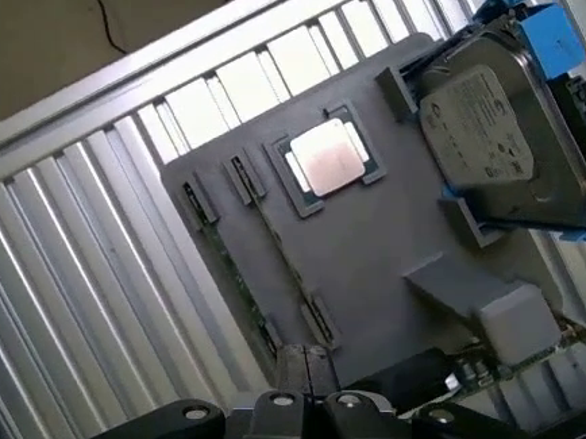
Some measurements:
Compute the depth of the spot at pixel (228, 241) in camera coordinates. around 36.5 cm
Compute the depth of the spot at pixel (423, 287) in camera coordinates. around 33.5 cm
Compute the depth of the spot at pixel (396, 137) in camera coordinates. around 36.7 cm
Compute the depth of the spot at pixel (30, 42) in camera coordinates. around 116.2 cm
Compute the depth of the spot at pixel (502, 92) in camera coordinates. around 24.5 cm
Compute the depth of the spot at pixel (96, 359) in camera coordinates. around 37.1 cm
